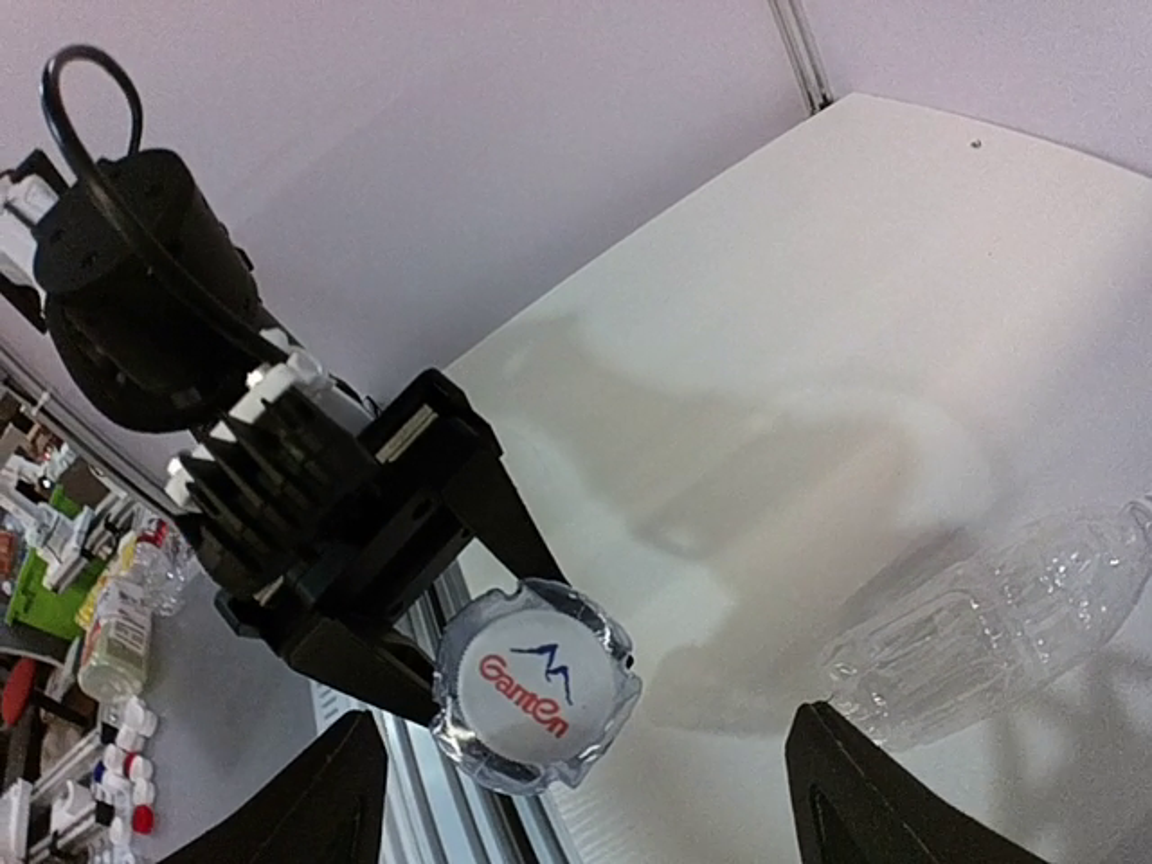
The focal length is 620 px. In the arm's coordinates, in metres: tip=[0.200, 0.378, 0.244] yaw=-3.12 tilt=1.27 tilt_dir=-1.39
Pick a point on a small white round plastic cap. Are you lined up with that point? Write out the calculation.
Small white round plastic cap: at (537, 684)
Spot straight below the gripper: (810, 839)
Offset right in the image ≈ -0.017 m
Offset up in the image ≈ 0.018 m
Image right, in the arm's axes = (cos(yaw), sin(yaw)) = (cos(-3.12), sin(-3.12)) = (-1.000, -0.022)
Image up, in the arm's axes = (-sin(yaw), cos(yaw)) = (0.022, -1.000)
Move = offset right · image right + offset up · image up = -0.017 · (-1.000, -0.022) + 0.018 · (0.022, -1.000) = (0.017, -0.018) m
Goal = tip + move = (0.200, 0.378) + (0.017, -0.018) = (0.217, 0.360) m
Length of the move = √(0.017² + (-0.018)²) = 0.025 m
Lined up (within 0.02 m)? 0.025 ≥ 0.02, so no
